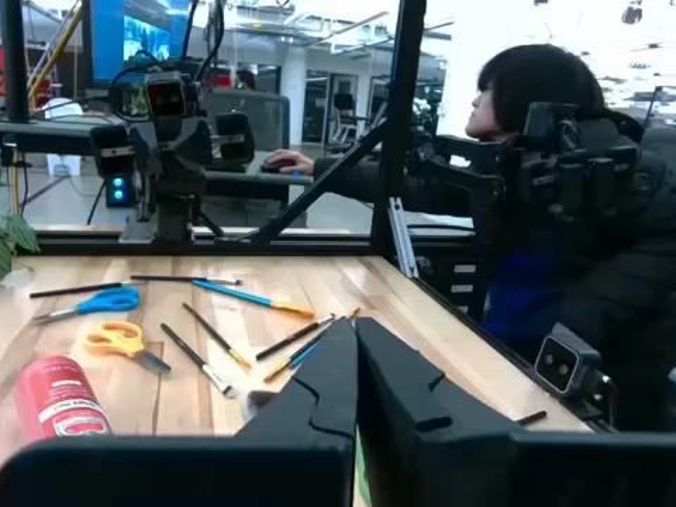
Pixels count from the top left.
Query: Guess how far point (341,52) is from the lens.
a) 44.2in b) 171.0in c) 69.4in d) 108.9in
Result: b) 171.0in
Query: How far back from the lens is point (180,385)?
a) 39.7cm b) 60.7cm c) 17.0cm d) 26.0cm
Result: a) 39.7cm
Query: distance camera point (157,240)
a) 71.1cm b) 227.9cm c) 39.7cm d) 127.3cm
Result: a) 71.1cm
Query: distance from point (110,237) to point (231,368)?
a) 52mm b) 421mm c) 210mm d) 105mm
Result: b) 421mm
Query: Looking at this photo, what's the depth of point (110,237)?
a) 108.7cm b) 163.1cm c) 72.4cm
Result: c) 72.4cm
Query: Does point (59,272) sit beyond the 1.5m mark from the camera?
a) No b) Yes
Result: a) No
